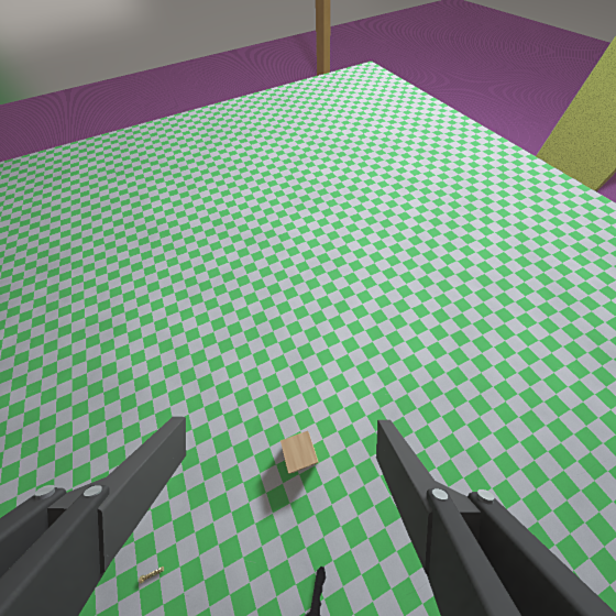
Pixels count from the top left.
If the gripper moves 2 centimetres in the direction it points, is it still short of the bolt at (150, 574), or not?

Yes

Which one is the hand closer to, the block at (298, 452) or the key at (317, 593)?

block

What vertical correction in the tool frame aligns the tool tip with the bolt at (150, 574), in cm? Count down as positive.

14.5

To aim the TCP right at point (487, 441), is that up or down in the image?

down

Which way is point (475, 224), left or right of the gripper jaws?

right

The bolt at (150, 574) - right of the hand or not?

No

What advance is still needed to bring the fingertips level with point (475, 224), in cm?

25.8

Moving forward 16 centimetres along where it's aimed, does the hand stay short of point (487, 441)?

No

